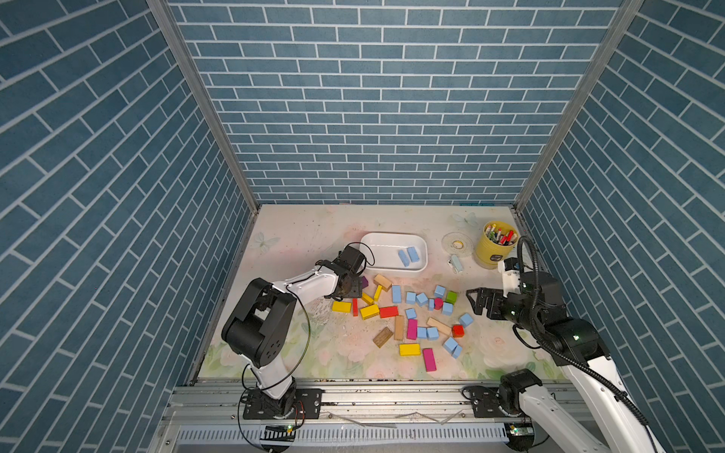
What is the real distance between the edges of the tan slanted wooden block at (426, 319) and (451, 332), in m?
0.085
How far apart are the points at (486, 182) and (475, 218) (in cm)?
15.8
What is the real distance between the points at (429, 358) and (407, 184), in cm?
67.8
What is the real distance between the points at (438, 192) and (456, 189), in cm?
7.8
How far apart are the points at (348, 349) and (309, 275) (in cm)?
37.1
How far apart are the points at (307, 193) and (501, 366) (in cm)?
97.3
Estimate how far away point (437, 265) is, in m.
1.043
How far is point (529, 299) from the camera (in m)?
0.545
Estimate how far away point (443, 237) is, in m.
1.121
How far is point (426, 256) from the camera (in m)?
0.986
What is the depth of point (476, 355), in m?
0.842
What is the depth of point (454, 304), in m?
0.931
